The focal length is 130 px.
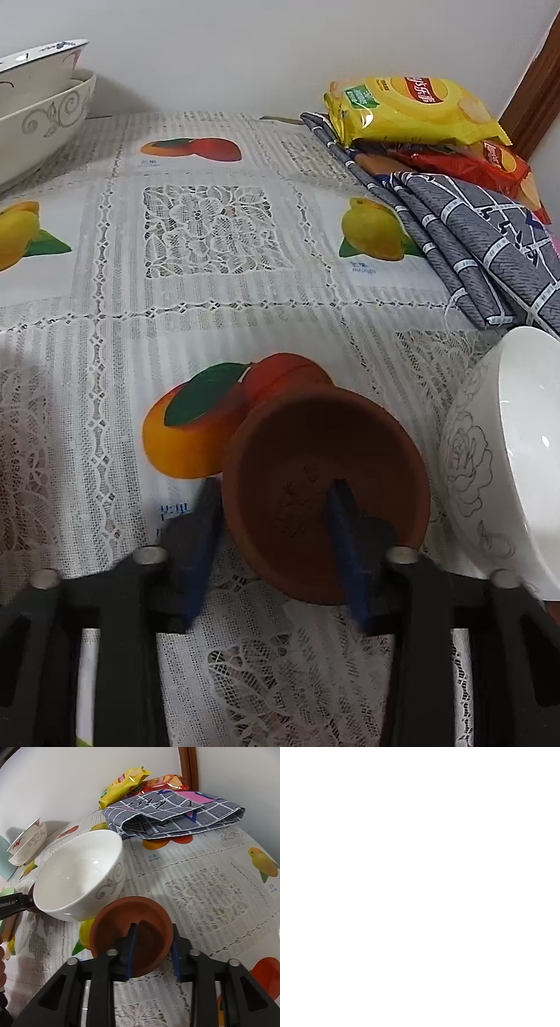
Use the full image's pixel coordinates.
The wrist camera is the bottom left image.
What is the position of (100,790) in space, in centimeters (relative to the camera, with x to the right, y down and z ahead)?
(-16.3, -37.2, 40.1)

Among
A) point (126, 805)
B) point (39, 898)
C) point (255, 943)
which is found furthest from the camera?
point (126, 805)

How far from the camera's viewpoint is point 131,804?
0.26 metres

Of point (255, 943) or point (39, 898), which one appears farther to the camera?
point (39, 898)

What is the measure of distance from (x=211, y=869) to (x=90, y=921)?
16.3 centimetres

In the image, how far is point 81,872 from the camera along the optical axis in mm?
182

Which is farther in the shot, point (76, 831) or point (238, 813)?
point (76, 831)

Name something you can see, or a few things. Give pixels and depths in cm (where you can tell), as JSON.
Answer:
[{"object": "stacked bowls", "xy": [28, 844]}, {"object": "white bowl", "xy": [79, 874], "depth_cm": 18.3}]

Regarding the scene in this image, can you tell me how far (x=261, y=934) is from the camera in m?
0.08

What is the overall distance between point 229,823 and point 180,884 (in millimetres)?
175

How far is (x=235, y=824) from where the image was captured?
0.20 metres

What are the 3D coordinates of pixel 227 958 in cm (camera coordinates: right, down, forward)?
(7.7, 6.4, 8.7)

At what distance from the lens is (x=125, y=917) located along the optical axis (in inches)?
4.64

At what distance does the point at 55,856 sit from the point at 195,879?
0.19m

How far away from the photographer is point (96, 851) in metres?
0.17

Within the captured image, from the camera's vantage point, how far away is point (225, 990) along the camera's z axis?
0.04 m

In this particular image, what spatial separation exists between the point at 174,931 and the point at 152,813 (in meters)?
0.20

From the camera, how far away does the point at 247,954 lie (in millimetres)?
80
